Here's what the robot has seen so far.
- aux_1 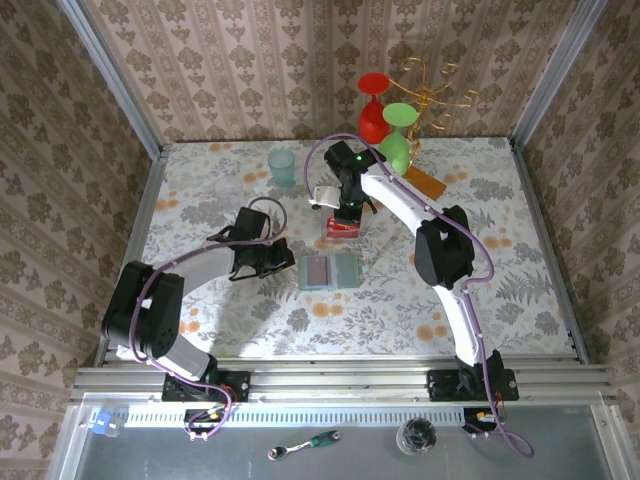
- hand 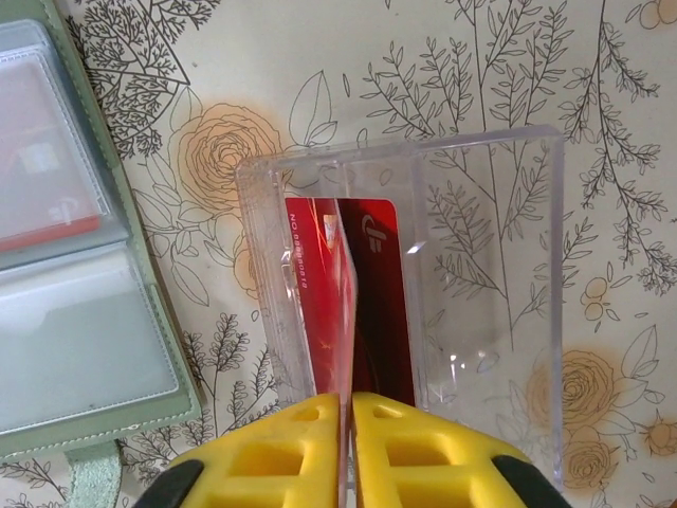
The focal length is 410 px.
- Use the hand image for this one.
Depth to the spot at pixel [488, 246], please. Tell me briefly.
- 162 millimeters.
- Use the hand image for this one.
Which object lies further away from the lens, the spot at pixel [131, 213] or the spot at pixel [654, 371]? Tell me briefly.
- The spot at pixel [654, 371], by depth.
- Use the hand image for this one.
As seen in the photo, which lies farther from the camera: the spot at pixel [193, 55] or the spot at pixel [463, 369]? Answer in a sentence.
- That would be the spot at pixel [463, 369].
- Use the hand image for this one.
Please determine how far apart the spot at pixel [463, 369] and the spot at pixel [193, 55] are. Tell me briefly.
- Approximately 159 millimeters.
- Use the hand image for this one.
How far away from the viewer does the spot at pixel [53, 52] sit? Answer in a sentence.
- It's 128 millimeters away.
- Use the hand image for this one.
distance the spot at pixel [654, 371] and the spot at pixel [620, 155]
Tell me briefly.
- Estimated: 99 millimeters.
